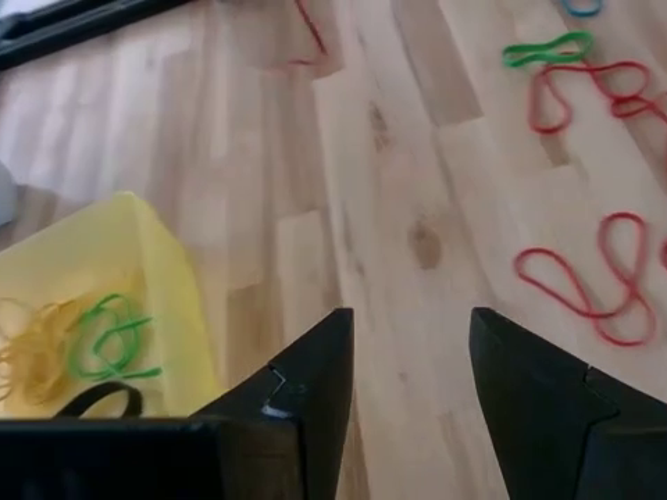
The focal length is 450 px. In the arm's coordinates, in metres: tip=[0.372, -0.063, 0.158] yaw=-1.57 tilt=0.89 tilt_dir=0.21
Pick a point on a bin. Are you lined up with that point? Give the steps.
Bin: at (57, 292)
Spot straight below the gripper: (476, 432)
Error right in the image ≈ -0.318 m
Error up in the image ≈ 0.114 m
Image right, in the arm's axes = (cos(yaw), sin(yaw)) = (cos(-1.57), sin(-1.57)) = (0.001, -1.000)
Image up, in the arm's axes = (-sin(yaw), cos(yaw)) = (1.000, 0.001)
Move = error right · image right + error up · image up = -0.318 · (0.001, -1.000) + 0.114 · (1.000, 0.001) = (0.114, 0.318) m
Target = tip + move = (0.372, -0.063) + (0.114, 0.318) = (0.486, 0.255) m
Distance to move = √(0.114² + 0.318²) = 0.338 m
Lined up (within 0.02 m)? 0.338 ≥ 0.02, so no
